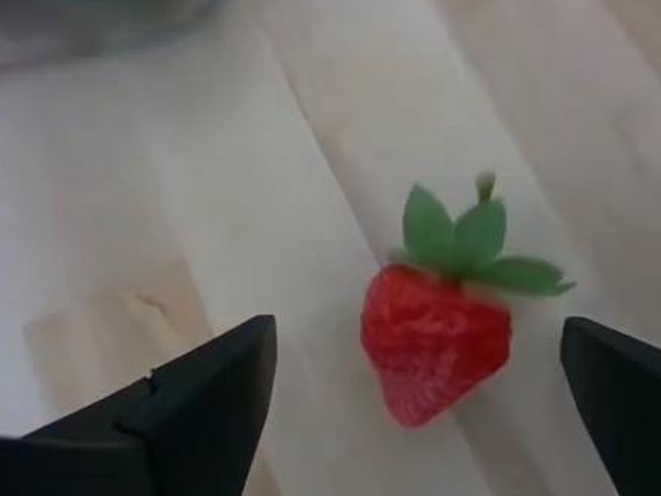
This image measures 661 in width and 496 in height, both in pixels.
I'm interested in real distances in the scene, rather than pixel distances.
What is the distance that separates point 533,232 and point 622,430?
5.6 centimetres

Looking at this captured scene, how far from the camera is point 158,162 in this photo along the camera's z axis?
14.0cm

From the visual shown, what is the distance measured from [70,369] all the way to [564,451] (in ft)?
0.403

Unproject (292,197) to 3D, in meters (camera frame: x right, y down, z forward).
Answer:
(-0.010, -0.014, 0.133)

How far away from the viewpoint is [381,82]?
0.139m

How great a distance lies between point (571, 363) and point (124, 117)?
0.133 m

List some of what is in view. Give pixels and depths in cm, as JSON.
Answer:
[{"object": "small red strawberry", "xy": [436, 334], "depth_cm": 9.4}]

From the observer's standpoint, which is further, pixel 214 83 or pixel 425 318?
pixel 214 83

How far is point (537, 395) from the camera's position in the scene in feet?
0.373

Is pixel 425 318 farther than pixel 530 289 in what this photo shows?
No

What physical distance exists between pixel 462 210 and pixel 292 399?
0.065m

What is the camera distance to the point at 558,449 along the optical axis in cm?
11.0

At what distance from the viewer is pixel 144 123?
0.143 m

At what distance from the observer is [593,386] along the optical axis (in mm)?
89

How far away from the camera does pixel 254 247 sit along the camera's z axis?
0.131 metres

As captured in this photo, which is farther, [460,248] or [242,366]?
[460,248]

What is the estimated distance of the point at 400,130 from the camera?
0.441ft

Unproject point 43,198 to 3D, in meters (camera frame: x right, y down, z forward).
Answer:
(-0.078, -0.013, 0.141)
